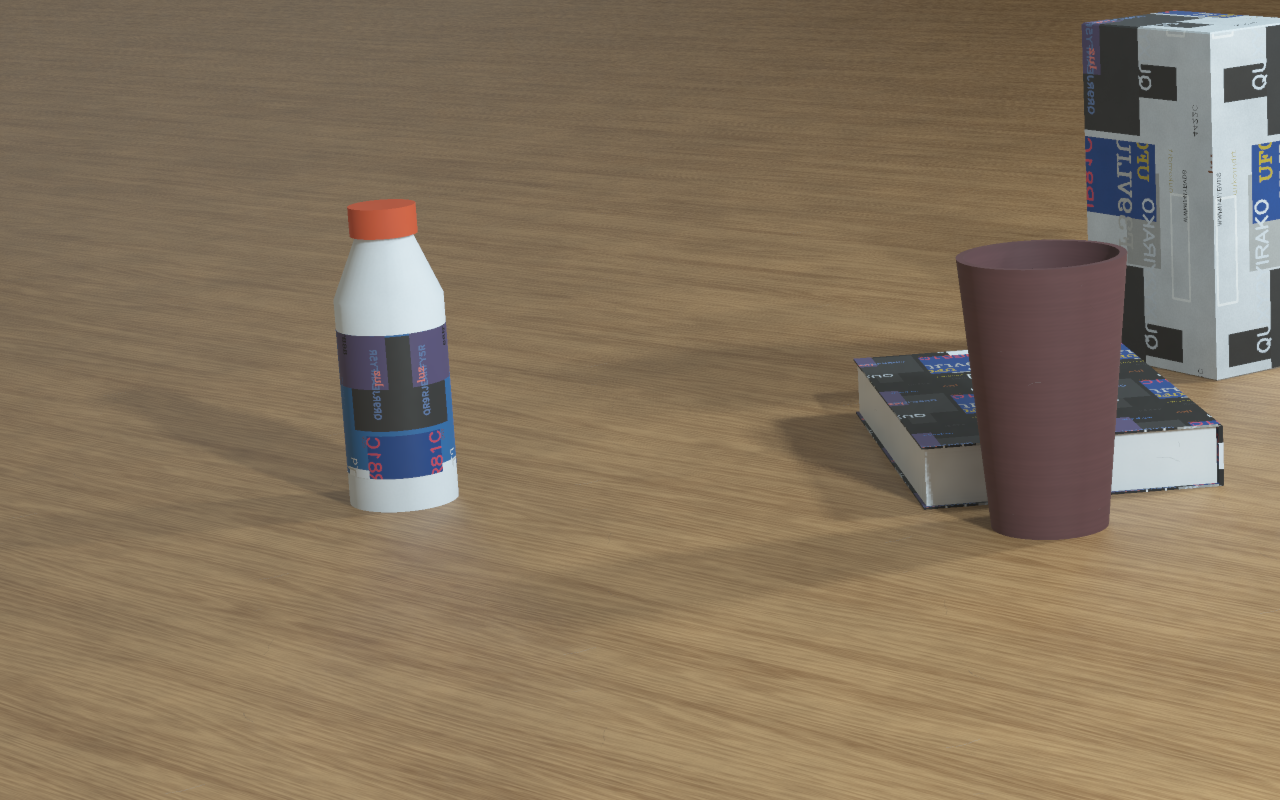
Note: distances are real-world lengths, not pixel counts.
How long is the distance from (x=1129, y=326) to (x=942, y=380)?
17.6 centimetres

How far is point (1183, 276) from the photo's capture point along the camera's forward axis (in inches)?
59.89

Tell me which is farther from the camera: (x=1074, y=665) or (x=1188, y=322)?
(x=1188, y=322)

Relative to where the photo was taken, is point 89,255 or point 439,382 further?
point 89,255

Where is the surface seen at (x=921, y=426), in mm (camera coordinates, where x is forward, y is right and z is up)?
(1339, 122, -12)

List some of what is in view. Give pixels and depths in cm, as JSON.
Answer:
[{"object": "cup", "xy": [1045, 380], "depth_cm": 122.9}]

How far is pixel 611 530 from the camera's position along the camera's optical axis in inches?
51.42

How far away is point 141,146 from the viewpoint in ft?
8.706

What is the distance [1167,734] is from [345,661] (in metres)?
0.313

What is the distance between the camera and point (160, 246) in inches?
83.40

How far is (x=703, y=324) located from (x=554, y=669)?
632 mm

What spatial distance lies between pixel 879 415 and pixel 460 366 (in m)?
0.314

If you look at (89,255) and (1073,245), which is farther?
(89,255)

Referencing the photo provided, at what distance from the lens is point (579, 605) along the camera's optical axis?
119.8cm

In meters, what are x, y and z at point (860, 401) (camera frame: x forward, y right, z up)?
(1.484, 0.106, -0.001)

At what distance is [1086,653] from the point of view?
1.100 metres

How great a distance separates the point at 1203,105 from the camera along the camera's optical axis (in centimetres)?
148.8

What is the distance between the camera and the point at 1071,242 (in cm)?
127.4
